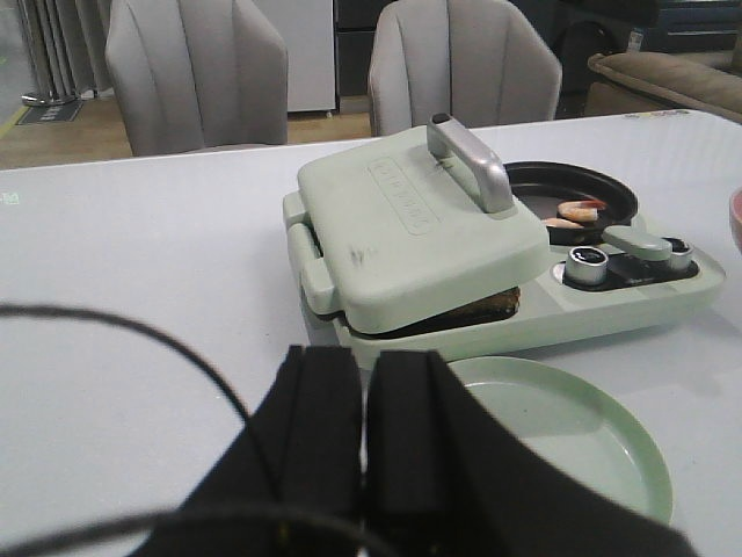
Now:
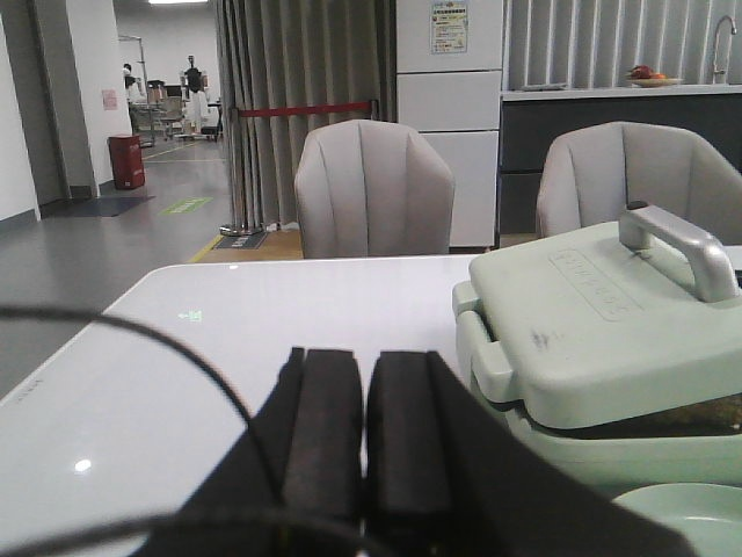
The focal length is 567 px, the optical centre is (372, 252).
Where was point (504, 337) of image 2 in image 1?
[328, 252]
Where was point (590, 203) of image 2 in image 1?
[418, 78]
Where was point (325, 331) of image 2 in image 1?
[158, 243]
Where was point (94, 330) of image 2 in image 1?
out of view
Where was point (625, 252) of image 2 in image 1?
[431, 161]
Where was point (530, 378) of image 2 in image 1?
[348, 294]
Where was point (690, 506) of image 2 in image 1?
[473, 375]
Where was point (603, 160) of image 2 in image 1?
[429, 32]
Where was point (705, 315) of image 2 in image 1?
[486, 225]
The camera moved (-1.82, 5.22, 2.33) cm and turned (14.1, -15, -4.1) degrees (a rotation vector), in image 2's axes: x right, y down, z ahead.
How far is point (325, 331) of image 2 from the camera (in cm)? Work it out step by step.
Same point in image 1: (158, 243)
Lens distortion: small
Without the rotation = (158, 243) rotated by (-14.1, 15, 4.1) degrees = (309, 372)
Shift in y = 372 - 331 = 41 px
Pixels from centre = 372 - 252 = 120 px
Depth = (focal length * move down - pixels from centre * move ahead) / shift = (567 * 5.22 - 120 * 2.33) / 41 = (2959.74 - 279.6) / 41 = 2680.14 / 41 = 65.4 cm
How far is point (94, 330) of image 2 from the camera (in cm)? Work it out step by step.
Same point in image 1: out of view, so can't triangulate
Depth ≈ 67.8 cm
